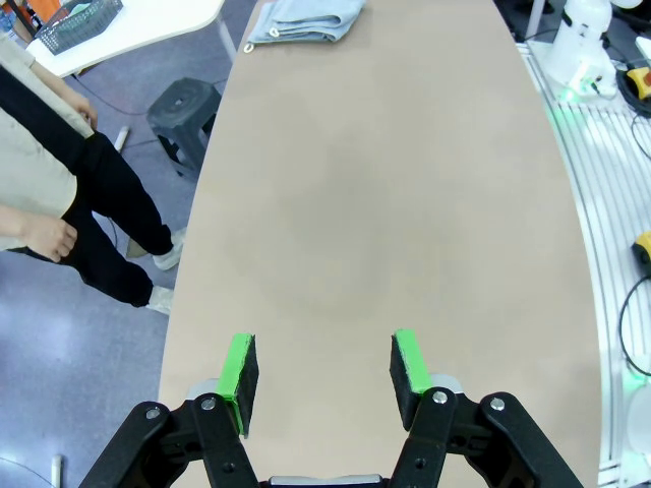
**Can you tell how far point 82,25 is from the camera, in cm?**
Close to 87.7 cm.

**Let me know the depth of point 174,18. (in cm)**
Close to 85.1 cm.

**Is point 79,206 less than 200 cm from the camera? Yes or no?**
yes

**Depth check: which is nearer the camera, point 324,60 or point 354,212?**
Point 354,212 is in front.

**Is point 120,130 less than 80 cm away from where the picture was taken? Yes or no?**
no

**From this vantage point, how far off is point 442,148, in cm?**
That's 53.1 cm.

